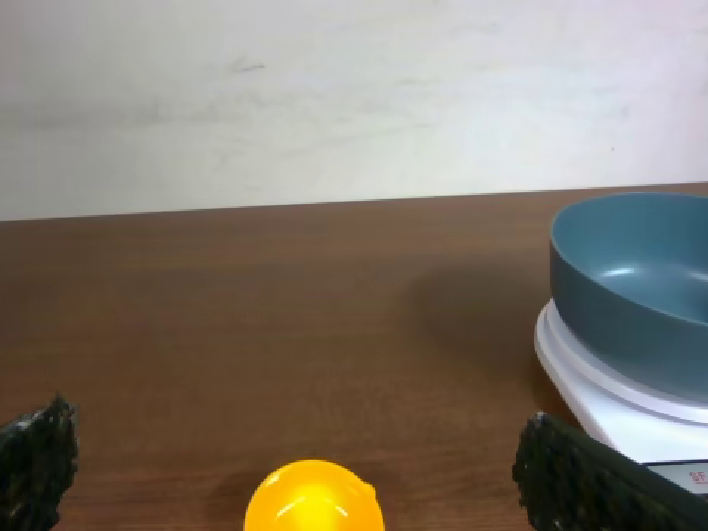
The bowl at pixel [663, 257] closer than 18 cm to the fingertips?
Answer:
Nope.
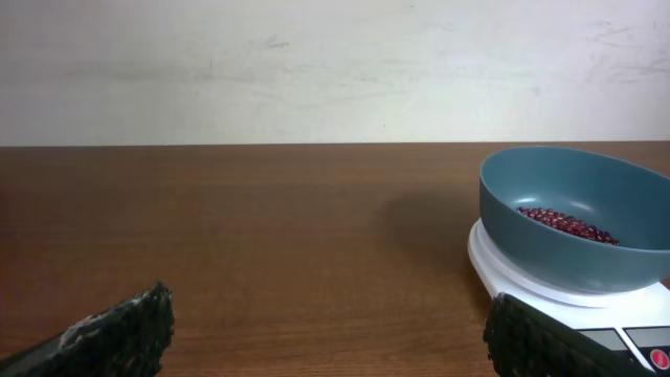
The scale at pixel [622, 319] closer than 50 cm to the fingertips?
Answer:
Yep.
